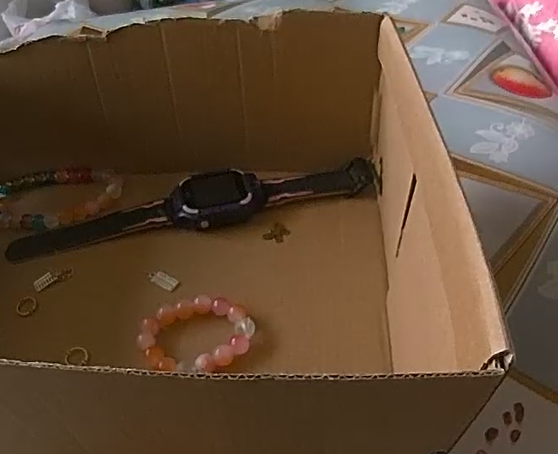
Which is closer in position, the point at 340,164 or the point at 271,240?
the point at 271,240

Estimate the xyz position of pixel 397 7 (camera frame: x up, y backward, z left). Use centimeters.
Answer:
(26.3, -58.0, -14.5)

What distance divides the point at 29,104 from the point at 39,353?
16.6 centimetres

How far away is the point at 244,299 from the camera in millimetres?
276

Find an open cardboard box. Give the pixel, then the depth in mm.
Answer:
(104, 414), 141 mm

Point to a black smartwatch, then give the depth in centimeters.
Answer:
(206, 200), 31.1 centimeters

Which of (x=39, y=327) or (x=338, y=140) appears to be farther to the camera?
(x=338, y=140)

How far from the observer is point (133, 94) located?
0.313 metres

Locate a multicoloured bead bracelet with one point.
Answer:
(52, 200)

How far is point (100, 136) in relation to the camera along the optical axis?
33.2 cm

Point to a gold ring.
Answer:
(27,306)

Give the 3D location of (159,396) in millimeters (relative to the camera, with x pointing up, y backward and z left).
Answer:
(-43, -128, 31)

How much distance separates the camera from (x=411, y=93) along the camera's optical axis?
0.220 m

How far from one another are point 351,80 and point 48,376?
24.3 cm

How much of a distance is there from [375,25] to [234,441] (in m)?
0.231

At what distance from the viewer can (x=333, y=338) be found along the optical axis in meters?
0.259

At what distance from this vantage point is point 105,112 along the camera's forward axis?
32.0 cm

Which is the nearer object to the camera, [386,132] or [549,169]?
[386,132]

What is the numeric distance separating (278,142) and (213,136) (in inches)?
1.61

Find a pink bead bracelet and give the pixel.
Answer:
(197,335)

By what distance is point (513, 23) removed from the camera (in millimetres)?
605

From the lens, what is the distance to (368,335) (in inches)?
10.25
